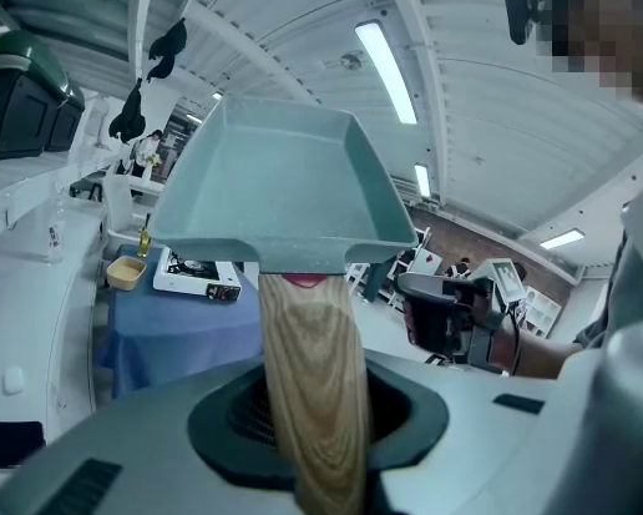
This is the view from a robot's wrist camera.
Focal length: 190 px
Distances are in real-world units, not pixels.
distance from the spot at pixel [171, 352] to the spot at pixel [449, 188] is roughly 4.54m
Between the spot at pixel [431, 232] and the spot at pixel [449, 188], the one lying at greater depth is the spot at pixel [431, 232].
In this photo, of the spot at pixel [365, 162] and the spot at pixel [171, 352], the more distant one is the spot at pixel [171, 352].
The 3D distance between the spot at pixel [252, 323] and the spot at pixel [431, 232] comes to 4.60m.
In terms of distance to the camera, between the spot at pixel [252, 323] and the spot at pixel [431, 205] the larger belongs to the spot at pixel [431, 205].
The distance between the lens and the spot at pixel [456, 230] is 3.89m.
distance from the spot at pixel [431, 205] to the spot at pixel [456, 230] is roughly 0.83m
